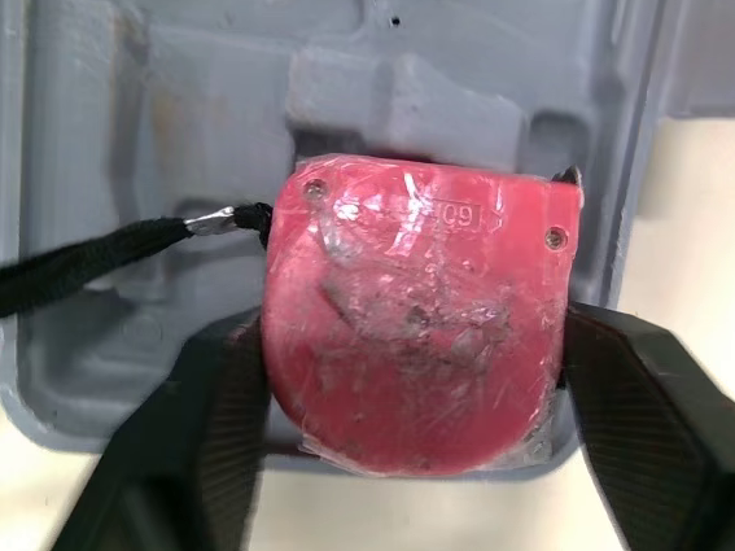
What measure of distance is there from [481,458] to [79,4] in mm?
106

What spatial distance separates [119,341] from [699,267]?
0.461 ft

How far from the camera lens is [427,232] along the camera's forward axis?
8.8 centimetres

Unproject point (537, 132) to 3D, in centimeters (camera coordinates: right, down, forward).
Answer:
(3.7, -3.1, 11.1)

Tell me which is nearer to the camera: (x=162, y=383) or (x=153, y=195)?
(x=162, y=383)

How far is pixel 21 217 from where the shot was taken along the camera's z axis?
0.301ft

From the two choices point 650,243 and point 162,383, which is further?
point 650,243

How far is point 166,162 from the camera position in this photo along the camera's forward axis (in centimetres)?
10.1

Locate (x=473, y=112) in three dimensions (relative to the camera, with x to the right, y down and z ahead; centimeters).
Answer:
(2.0, -3.1, 9.6)

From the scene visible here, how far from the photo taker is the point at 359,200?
88mm

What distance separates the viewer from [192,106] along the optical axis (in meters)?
0.101

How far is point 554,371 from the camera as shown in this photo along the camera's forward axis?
89 millimetres

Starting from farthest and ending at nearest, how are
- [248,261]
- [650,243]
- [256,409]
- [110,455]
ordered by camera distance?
1. [650,243]
2. [248,261]
3. [256,409]
4. [110,455]

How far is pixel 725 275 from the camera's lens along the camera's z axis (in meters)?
0.132

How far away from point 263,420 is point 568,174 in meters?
0.080

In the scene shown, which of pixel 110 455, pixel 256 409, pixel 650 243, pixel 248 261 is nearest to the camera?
pixel 110 455

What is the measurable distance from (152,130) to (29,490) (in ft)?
0.284

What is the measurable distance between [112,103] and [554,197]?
0.085 metres

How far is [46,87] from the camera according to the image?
0.091 meters

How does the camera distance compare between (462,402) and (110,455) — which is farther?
(462,402)

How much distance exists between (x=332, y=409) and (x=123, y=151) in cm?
6.4

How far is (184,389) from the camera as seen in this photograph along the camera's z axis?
69 millimetres

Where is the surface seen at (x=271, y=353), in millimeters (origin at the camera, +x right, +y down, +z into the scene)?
(-16, 13, 86)
